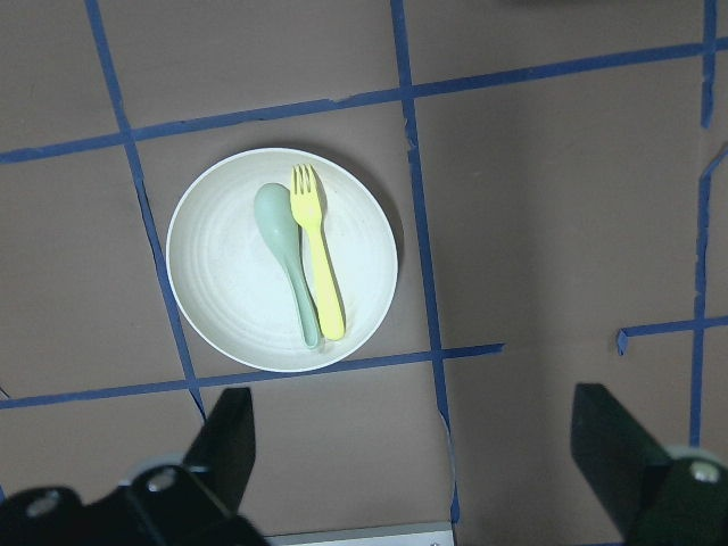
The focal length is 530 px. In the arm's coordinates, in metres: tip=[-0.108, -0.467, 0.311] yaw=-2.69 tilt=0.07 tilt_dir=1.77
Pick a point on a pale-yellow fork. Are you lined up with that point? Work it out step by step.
Pale-yellow fork: pixel (317, 267)
Going straight down, the gripper lands at: (400, 217)
Error right in the image ≈ -0.072 m
Error up in the image ≈ -0.041 m
Image right, in the arm's axes = (cos(yaw), sin(yaw)) = (cos(-2.69), sin(-2.69)) = (-0.900, -0.436)
Image up, in the arm's axes = (-sin(yaw), cos(yaw)) = (0.436, -0.900)
Move = error right × image right + error up × image up = -0.072 × (-0.900, -0.436) + (-0.041) × (0.436, -0.900) = (0.047, 0.068) m
Target = tip + move = (-0.108, -0.467) + (0.047, 0.068) = (-0.061, -0.399) m
Distance to move = √(0.047² + 0.068²) = 0.083 m
Lined up (within 0.02 m)? 0.083 ≥ 0.02, so no
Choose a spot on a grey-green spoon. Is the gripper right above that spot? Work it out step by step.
Grey-green spoon: pixel (286, 256)
Going straight down, the gripper lands at: (400, 217)
Error right in the image ≈ -0.099 m
Error up in the image ≈ -0.030 m
Image right, in the arm's axes = (cos(yaw), sin(yaw)) = (cos(-2.69), sin(-2.69)) = (-0.900, -0.436)
Image up, in the arm's axes = (-sin(yaw), cos(yaw)) = (0.436, -0.900)
Move = error right × image right + error up × image up = -0.099 × (-0.900, -0.436) + (-0.030) × (0.436, -0.900) = (0.076, 0.070) m
Target = tip + move = (-0.108, -0.467) + (0.076, 0.070) = (-0.032, -0.397) m
Distance to move = √(0.076² + 0.070²) = 0.103 m
Lined up (within 0.02 m)? 0.103 ≥ 0.02, so no
